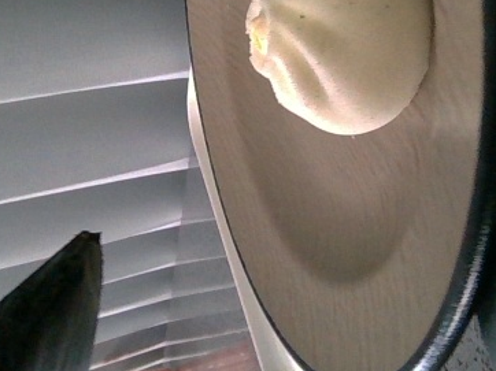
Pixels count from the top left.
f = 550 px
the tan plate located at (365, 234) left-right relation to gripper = right
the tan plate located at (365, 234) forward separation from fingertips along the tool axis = 5.5 centimetres
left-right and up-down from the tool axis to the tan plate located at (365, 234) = 3.5 centimetres right, 4.5 centimetres down
